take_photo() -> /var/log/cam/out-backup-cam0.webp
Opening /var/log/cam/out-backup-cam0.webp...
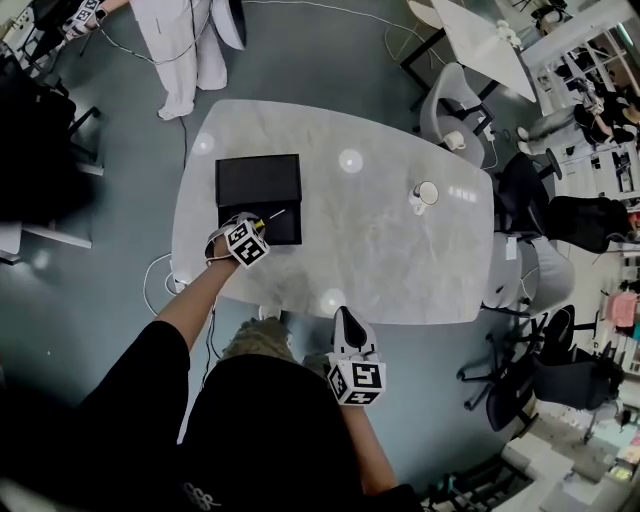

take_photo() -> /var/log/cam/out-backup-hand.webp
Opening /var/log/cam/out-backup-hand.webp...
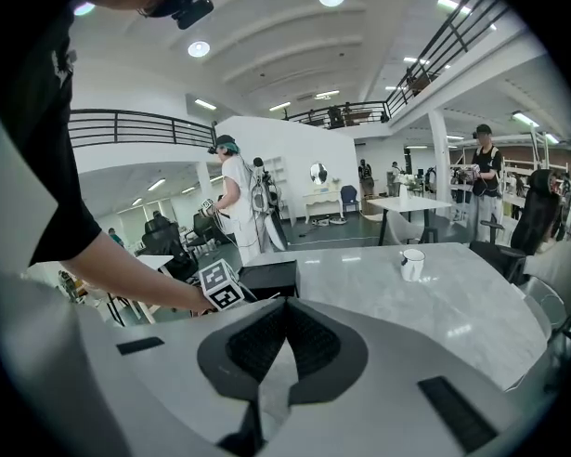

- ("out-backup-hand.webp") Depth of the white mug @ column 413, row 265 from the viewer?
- 34 centimeters
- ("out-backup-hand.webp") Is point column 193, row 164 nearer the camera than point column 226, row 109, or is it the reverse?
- point column 193, row 164
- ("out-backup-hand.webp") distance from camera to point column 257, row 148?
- 354 centimeters
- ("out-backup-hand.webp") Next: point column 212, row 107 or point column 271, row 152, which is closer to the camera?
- point column 271, row 152
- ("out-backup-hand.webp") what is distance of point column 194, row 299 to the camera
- 25 centimeters
